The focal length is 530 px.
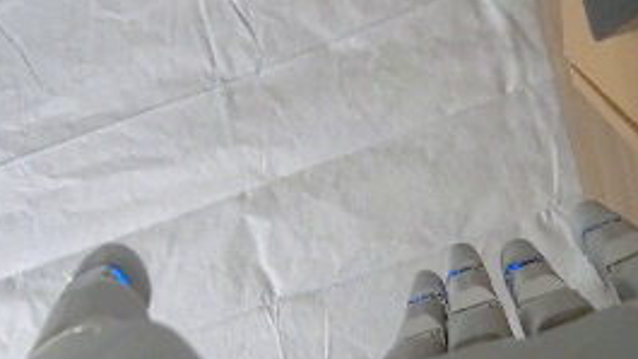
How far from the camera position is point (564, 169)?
19.79 inches

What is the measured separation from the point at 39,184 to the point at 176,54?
216mm

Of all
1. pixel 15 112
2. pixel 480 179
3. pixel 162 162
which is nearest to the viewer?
pixel 480 179

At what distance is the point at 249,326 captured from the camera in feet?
1.79

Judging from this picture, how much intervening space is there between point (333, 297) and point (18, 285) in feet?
1.22

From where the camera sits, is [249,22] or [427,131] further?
[249,22]

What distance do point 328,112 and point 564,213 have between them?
0.825ft

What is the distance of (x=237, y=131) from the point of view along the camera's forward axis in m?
0.59

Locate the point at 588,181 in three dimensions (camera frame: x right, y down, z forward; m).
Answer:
(0.243, 0.003, 0.474)

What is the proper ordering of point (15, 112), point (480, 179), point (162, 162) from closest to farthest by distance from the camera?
point (480, 179)
point (162, 162)
point (15, 112)

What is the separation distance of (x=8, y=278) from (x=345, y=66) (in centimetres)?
44.9

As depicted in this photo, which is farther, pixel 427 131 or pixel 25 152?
pixel 25 152

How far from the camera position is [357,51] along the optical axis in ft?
1.88

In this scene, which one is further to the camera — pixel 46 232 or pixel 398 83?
pixel 46 232

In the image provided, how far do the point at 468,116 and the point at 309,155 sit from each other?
166 millimetres

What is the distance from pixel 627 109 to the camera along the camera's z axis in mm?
184

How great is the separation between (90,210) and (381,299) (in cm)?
34.4

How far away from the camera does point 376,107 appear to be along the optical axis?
1.828 ft

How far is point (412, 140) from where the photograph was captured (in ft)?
1.78

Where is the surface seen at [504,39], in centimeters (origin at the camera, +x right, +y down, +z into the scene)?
(18.6, -12.8, 53.6)

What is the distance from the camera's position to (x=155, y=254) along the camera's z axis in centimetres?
58.6

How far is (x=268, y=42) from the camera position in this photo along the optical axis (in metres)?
0.60

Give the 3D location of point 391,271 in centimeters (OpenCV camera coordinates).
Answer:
(7.2, 8.4, 52.4)
